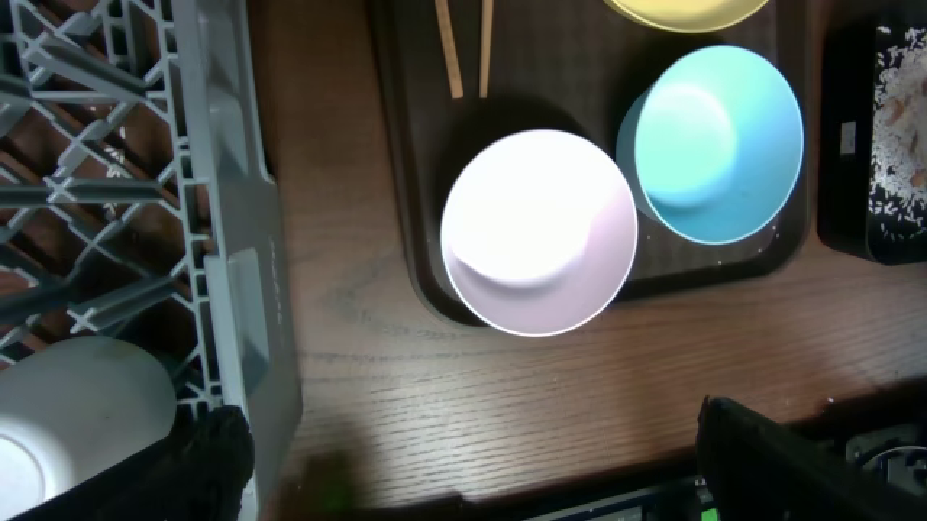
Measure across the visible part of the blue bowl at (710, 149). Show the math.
Real size ≈ 12.0 cm
Opposite edges: (648, 215), (784, 79)
Size in pixels = √((784 - 648)² + (215 - 79)²) = 192 px
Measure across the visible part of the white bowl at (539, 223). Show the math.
Real size ≈ 11.9 cm
Opposite edges: (538, 130), (538, 336)
Size in pixels = 336 - 130 = 206 px
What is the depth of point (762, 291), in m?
0.364
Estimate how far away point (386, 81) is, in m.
0.287
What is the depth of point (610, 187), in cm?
28.7
